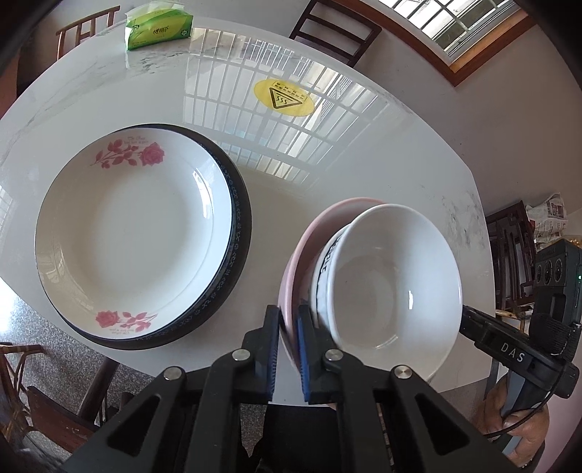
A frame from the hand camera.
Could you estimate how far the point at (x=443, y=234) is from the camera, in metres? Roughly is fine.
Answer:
0.34
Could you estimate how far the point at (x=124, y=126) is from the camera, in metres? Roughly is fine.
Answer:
0.18
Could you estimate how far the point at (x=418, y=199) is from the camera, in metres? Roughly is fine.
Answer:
0.33
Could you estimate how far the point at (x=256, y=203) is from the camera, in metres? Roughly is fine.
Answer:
0.21
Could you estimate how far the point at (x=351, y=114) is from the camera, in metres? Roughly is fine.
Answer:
0.33
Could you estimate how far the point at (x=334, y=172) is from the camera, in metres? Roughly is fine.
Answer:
0.26
